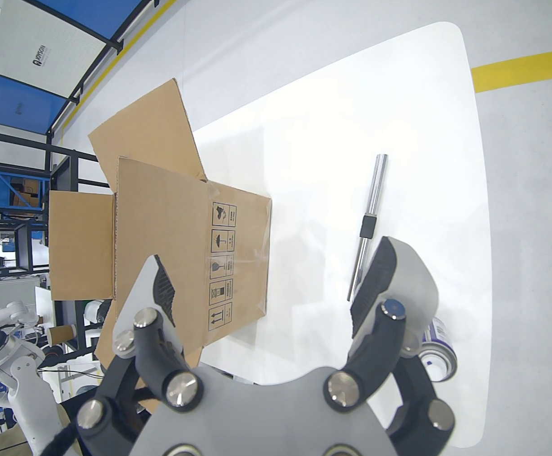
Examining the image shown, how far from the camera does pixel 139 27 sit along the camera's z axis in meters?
1.98

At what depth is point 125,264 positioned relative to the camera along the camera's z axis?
0.672 feet

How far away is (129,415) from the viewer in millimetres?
66

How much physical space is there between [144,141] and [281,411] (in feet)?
1.26

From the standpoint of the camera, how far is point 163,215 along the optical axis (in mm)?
234

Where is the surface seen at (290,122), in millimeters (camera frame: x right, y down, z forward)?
(26, -199, 416)

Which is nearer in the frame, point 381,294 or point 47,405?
point 381,294

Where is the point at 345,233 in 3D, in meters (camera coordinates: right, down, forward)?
(0.112, 0.013, 0.356)

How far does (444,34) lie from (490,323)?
0.40 meters

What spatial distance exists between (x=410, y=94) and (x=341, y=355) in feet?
1.38

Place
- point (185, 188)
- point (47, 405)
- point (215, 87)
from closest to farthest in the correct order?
point (185, 188), point (47, 405), point (215, 87)

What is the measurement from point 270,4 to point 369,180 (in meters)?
1.50

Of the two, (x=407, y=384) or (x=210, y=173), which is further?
(x=210, y=173)

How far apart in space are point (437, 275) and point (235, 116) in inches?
19.19

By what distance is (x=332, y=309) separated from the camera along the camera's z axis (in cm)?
36.4

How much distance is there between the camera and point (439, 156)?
0.29m

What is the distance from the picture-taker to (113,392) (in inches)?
2.64

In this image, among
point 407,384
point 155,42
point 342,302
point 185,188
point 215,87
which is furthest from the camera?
point 155,42

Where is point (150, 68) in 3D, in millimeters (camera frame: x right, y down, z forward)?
(-1103, -1387, 1818)

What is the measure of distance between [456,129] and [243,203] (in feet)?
1.06

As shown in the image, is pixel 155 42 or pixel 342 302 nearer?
pixel 342 302

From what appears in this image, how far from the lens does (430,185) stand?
29.7cm

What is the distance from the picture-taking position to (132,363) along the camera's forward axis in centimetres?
7.6
